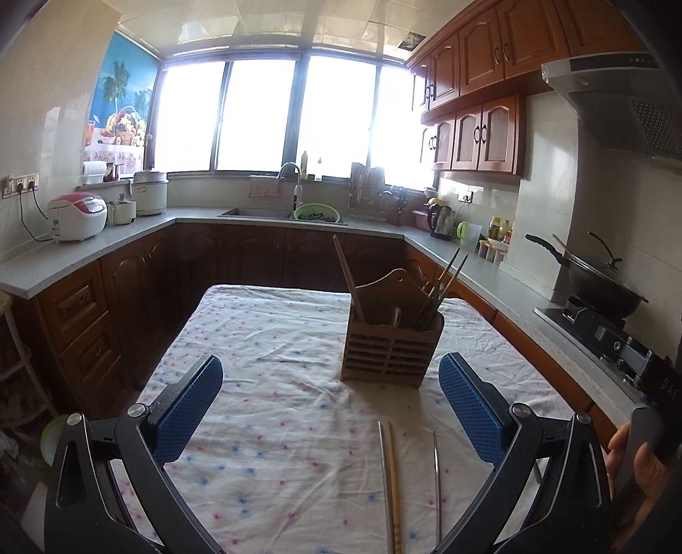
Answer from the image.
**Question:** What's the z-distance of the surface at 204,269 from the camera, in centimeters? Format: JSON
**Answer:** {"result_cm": 153.2}

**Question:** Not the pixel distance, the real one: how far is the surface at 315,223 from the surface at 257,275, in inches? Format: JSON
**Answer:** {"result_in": 18.6}

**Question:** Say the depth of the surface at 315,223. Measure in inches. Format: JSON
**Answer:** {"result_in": 59.7}

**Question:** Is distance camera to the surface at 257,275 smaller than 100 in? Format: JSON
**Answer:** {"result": true}

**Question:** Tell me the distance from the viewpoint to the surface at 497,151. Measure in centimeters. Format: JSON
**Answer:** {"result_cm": 99.6}

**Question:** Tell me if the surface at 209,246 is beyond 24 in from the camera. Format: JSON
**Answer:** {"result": true}

